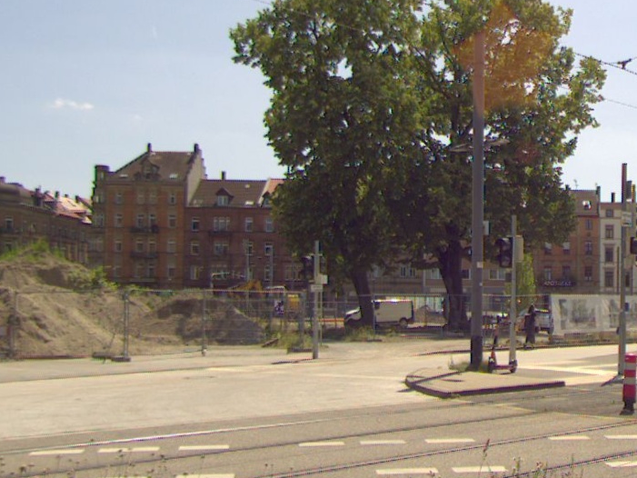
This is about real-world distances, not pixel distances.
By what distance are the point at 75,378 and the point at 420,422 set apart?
34.3 ft

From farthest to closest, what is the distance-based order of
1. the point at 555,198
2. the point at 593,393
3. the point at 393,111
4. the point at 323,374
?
the point at 555,198 > the point at 393,111 > the point at 323,374 > the point at 593,393

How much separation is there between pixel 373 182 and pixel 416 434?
127ft

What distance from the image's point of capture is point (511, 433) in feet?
32.3

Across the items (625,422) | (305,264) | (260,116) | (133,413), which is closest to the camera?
(625,422)

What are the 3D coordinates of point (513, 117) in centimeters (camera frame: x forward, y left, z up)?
(4933, -1090, 660)

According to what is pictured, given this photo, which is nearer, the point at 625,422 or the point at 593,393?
the point at 625,422

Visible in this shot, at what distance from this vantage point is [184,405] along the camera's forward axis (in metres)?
13.3

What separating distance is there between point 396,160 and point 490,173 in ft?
17.5

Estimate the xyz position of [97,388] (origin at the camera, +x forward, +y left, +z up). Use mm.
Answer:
(16470, 3709, -2502)

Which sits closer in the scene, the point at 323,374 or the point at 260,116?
the point at 323,374

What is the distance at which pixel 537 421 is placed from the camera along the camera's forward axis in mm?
10913

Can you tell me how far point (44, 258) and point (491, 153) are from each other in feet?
73.1

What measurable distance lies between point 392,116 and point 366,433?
3610cm

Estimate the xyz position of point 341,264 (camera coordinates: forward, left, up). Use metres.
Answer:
(49.60, -1.37, -1.33)

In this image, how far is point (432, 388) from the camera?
48.6ft

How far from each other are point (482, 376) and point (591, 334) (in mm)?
21706

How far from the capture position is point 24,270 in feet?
141

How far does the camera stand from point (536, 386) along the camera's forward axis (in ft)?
50.1

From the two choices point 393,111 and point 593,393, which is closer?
point 593,393

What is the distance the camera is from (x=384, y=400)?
44.1ft

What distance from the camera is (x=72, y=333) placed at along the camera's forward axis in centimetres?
3254

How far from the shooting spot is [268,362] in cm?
2360
